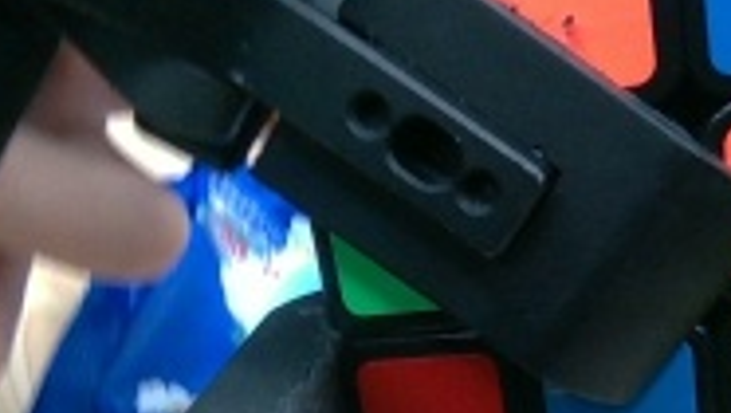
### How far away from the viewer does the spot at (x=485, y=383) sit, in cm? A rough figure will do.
About 10 centimetres

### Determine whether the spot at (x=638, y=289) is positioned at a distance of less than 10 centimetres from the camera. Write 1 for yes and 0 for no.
1

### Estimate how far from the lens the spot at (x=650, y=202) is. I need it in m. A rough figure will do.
About 0.07 metres

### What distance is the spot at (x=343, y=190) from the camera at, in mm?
About 83 millimetres

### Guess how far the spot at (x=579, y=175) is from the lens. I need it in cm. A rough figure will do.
About 7 centimetres

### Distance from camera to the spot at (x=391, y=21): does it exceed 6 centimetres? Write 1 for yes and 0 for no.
1

